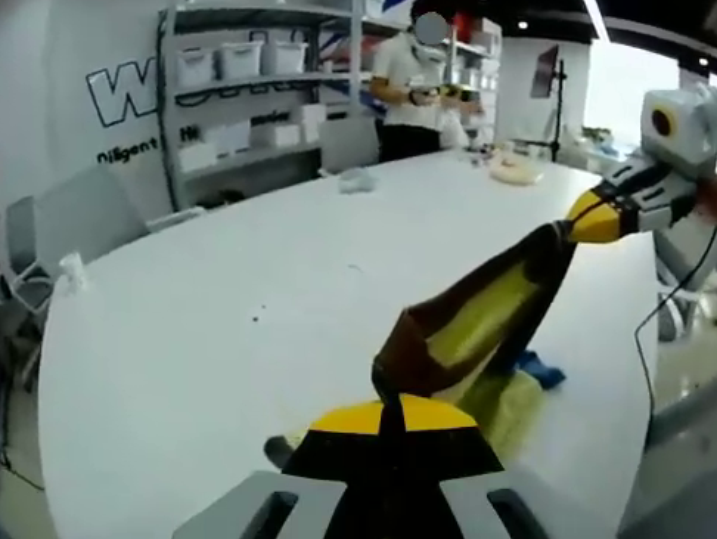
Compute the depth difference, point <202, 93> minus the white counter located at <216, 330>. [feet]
The gap is 5.1 ft.
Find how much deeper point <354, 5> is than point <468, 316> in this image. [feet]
Just about 5.7 ft.
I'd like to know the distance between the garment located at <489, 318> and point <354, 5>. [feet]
roughly 9.1 ft
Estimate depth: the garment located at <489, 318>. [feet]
Roughly 0.5 ft.
